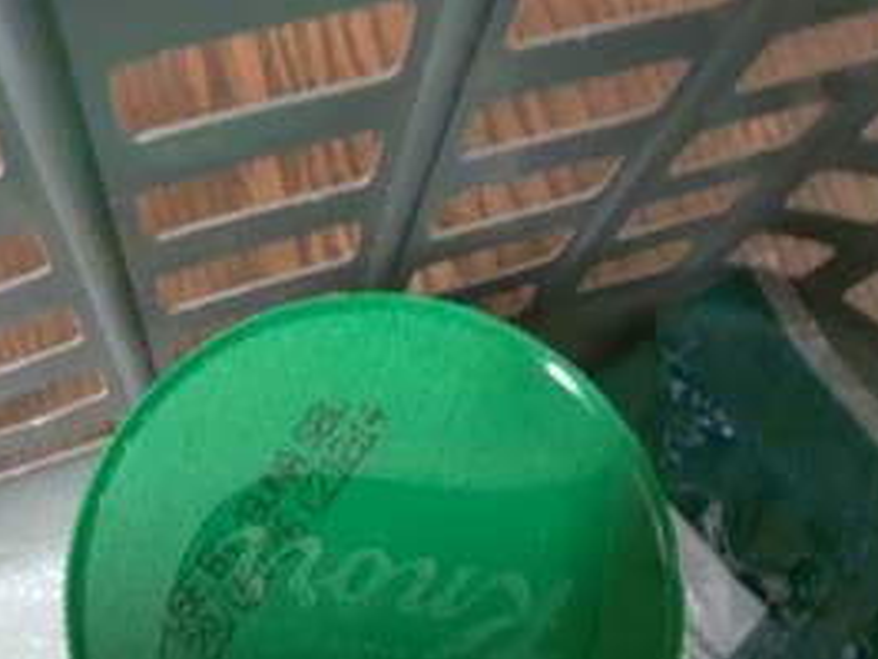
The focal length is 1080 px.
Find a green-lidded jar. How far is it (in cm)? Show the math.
Location: (379, 601)
Opposite edges: (71, 604), (680, 604)
Apparent size = 680 - 71 = 609 px
Actual size ~ 6.4 cm
Depth = focal length * actual size / apparent size = 1080 * 6.4 / 609 = 11.3 cm
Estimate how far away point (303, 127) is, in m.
0.10
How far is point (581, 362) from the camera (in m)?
0.20
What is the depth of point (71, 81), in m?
0.08
